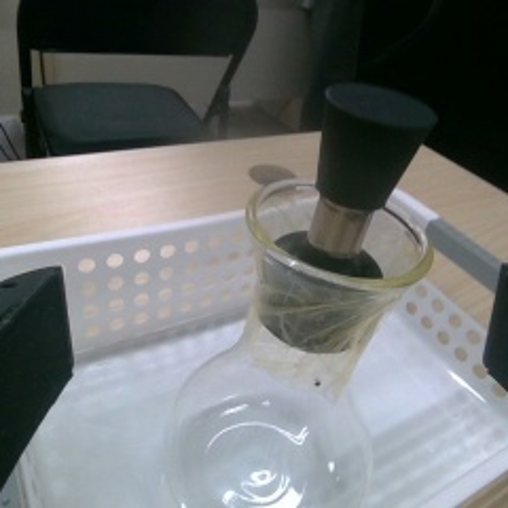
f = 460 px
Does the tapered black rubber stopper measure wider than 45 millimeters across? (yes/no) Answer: no
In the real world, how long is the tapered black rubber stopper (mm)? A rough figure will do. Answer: 30
